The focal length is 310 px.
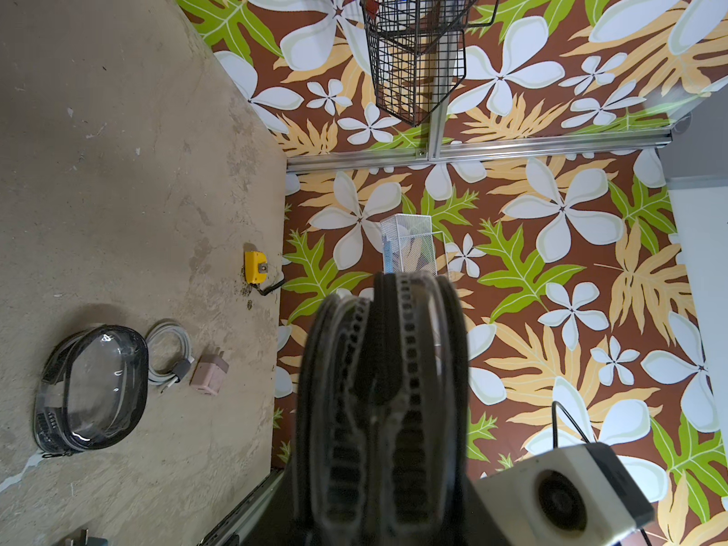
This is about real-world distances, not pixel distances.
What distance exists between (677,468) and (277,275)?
924 mm

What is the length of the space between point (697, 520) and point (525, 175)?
75.1 centimetres

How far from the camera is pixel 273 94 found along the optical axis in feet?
2.04

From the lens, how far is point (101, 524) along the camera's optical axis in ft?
1.03

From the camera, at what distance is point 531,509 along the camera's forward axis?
135 millimetres

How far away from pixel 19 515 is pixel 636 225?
3.486ft

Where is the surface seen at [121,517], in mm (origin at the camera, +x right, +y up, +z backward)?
(-259, -245, -337)

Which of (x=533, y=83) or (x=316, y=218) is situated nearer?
(x=533, y=83)

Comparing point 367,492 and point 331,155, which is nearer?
point 367,492

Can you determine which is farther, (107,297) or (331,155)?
(331,155)

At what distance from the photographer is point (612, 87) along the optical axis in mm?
587

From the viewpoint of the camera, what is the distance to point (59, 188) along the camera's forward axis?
0.927 feet

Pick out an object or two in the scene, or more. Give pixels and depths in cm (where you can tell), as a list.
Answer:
- white cable (169, 349)
- pink plug (210, 376): 44.4 cm

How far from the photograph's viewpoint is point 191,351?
444 millimetres

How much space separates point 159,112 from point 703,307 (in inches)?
42.31

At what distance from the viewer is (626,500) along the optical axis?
0.390 feet

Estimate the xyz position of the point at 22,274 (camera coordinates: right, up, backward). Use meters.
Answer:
(-0.277, -0.001, -0.256)

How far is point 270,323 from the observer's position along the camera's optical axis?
0.68 meters
